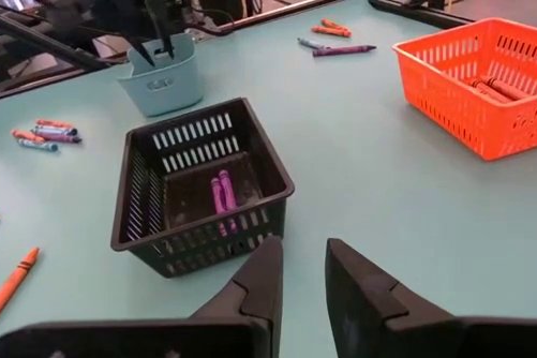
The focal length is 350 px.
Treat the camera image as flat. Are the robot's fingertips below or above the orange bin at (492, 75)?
Below

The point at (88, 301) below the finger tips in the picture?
Yes

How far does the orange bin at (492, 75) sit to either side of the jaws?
Right by 21.4 centimeters

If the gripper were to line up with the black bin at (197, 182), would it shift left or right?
Left

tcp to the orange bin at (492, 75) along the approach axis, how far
28.2 centimeters

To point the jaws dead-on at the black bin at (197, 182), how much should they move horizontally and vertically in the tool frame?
Left by 7.9 centimeters; down by 4.6 centimeters

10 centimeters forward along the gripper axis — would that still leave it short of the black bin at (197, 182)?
Yes

